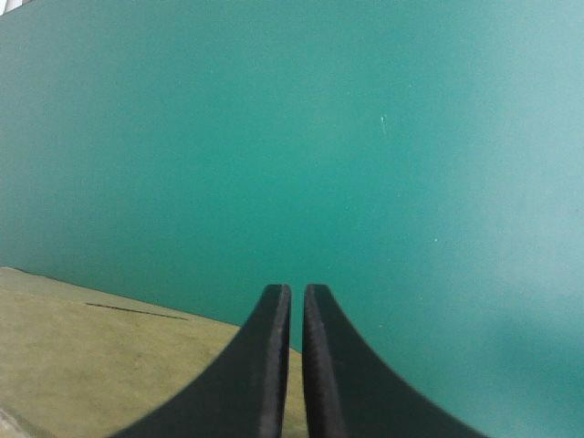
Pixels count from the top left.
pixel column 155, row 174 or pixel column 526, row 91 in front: pixel column 526, row 91
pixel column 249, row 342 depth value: 3.5 inches
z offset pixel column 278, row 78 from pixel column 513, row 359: 4.6 inches
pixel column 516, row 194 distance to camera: 8.2 inches
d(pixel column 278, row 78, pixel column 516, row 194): 6.8 inches
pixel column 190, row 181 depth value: 13.5 inches
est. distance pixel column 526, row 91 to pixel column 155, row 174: 10.7 inches
